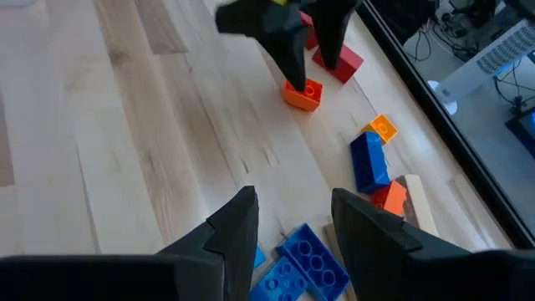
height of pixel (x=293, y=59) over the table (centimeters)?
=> 7.8 cm.
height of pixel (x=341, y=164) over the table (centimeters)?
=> 0.0 cm.
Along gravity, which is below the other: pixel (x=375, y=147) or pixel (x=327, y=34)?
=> Pixel (x=375, y=147).
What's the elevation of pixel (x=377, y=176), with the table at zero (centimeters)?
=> 3.1 cm.
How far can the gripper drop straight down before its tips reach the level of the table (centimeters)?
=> 15.4 cm.
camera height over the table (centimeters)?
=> 25.0 cm.
